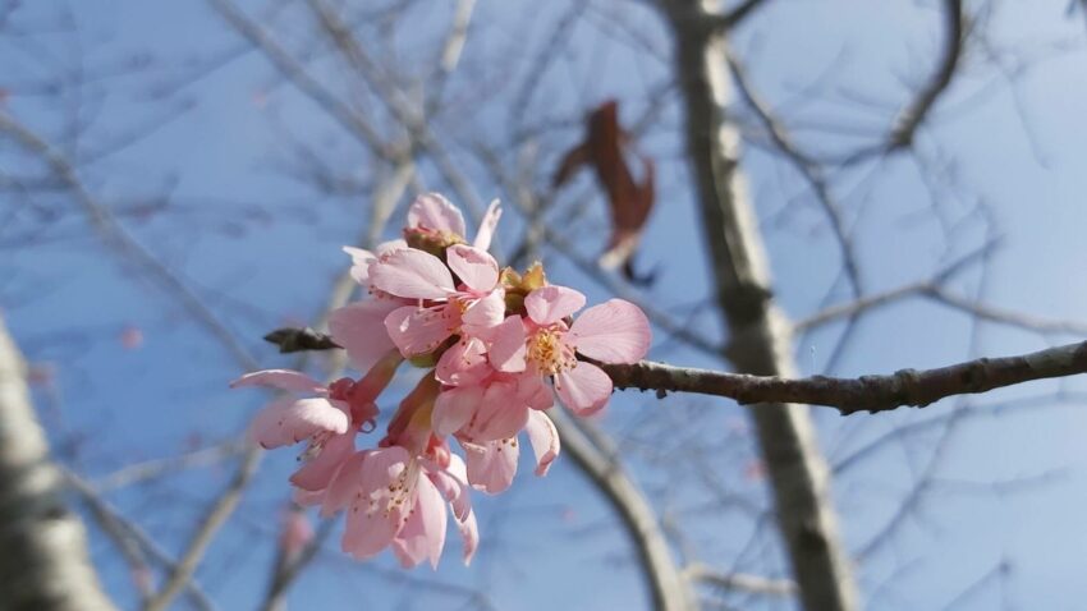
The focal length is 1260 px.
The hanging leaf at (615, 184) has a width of 35 millimeters.
